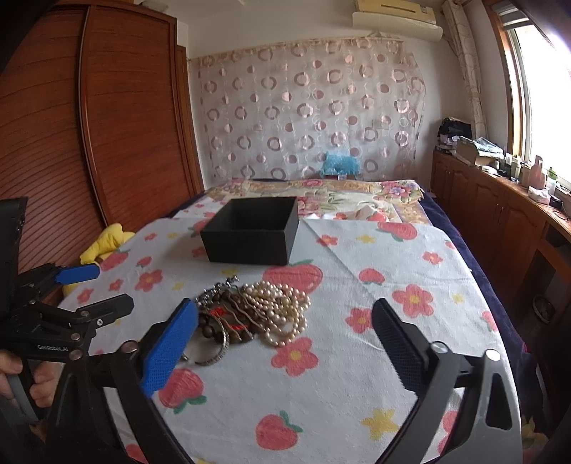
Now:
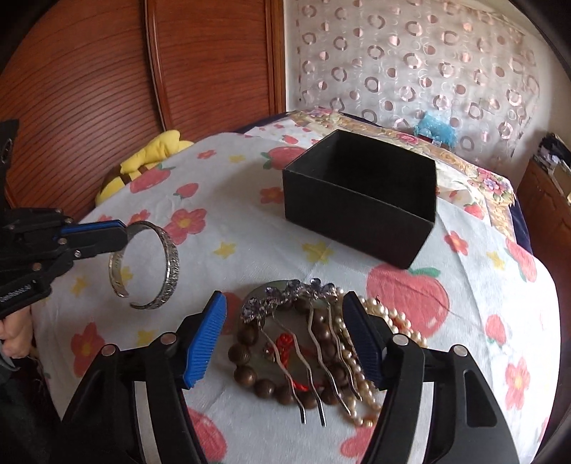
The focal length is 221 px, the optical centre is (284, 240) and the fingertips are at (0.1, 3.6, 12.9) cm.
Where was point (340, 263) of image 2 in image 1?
[245, 274]
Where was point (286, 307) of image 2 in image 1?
[217, 299]
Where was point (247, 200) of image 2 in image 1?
[185, 257]
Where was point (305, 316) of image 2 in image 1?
[228, 300]
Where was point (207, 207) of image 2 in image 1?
[161, 268]
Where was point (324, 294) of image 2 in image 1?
[234, 285]
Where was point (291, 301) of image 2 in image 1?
[218, 295]
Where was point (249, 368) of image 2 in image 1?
[207, 327]
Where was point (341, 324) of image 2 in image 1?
[249, 296]
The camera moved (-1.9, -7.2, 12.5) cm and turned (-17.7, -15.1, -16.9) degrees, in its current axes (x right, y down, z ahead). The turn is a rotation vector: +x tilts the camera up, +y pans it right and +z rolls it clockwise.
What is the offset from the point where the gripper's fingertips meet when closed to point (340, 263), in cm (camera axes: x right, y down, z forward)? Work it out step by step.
Same point in image 1: (245, 274)
Lens distortion: small
With the camera's turn undone = (245, 274) rotated by (17.7, 15.1, 16.9) degrees = (305, 202)
Shift in y = 202 - 263 = -61 px
Pixels from centre = 202 - 240 = -38 px
Depth = (focal length * move down - pixels from centre * move ahead) / shift = (221 * (-7.2) - (-38) * 12.5) / (-61) = (-1591.2 - (-475)) / (-61) = -1116.2 / (-61) = 18.3 cm
Right of the camera ~ 4.8 cm
Down from the camera ~ 2.0 cm
From the fingertips = (right, down, depth) - fingertips = (4.8, 2.0, 18.3) - (0.1, 3.6, 12.9) = (4.7, -1.6, 5.4) cm
If I closed now, would that point be between the fingertips? no
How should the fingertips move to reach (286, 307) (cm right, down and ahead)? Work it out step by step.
Same point in image 1: (217, 299)
Lens distortion: small
With the camera's turn undone = (217, 299) rotated by (17.7, 15.1, 16.9) degrees = (274, 217)
Shift in y = 217 - 307 = -90 px
Pixels from centre = 217 - 240 = -23 px
Depth = (focal length * move down - pixels from centre * move ahead) / shift = (221 * (-7.2) - (-23) * 12.5) / (-90) = (-1591.2 - (-287.5)) / (-90) = -1303.7 / (-90) = 14.5 cm
Right of the camera = (x - centre x) * depth / focal length = (286 - 284) * 14.5 / 221 = 0.1 cm
Down from the camera = (y - centre y) * depth / focal length = (307 - 240) * 14.5 / 221 = 4.4 cm
From the fingertips = (right, down, depth) - fingertips = (0.1, 4.4, 14.5) - (0.1, 3.6, 12.9) = (0.0, 0.8, 1.6) cm
If I closed now, would that point be between the fingertips? maybe
